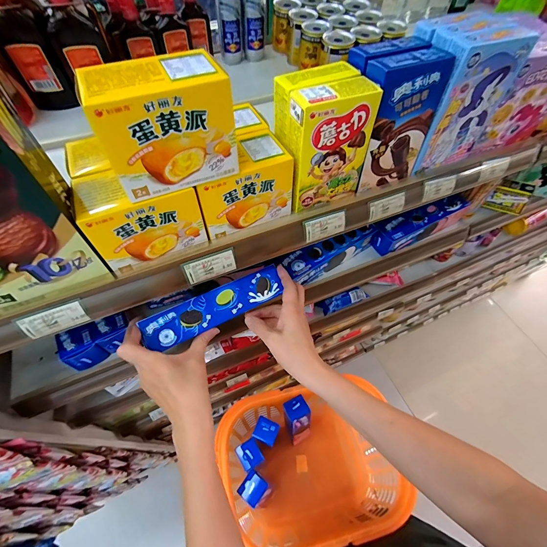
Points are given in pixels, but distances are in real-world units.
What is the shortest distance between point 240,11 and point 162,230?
0.600 m

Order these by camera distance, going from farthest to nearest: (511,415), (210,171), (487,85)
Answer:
(511,415) > (487,85) > (210,171)

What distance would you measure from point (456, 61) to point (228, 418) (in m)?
0.733

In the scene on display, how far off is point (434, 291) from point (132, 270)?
3.229 feet

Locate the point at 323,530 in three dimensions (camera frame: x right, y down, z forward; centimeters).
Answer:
(10.7, 55.2, 63.3)

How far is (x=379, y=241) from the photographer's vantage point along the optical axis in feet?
1.891

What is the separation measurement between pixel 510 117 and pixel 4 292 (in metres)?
0.633

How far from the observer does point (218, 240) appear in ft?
1.157

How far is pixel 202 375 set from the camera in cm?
37.3

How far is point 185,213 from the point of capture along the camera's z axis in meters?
0.303

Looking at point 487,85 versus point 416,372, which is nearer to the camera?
point 487,85

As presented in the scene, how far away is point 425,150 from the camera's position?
38.4 centimetres

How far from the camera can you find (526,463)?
1551 mm

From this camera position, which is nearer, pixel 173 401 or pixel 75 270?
pixel 75 270

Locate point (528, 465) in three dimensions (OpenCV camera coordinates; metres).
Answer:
(1.335, 1.006, 1.545)

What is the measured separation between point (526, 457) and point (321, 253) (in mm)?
1906

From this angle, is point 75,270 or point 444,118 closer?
point 75,270

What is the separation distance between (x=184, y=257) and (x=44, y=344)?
347 mm

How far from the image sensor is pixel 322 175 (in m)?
0.343

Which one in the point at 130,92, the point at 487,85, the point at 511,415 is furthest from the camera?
the point at 511,415

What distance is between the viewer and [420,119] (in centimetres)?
34.4

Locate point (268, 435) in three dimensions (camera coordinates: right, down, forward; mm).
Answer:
(-11, 376, 684)

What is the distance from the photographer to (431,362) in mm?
1842
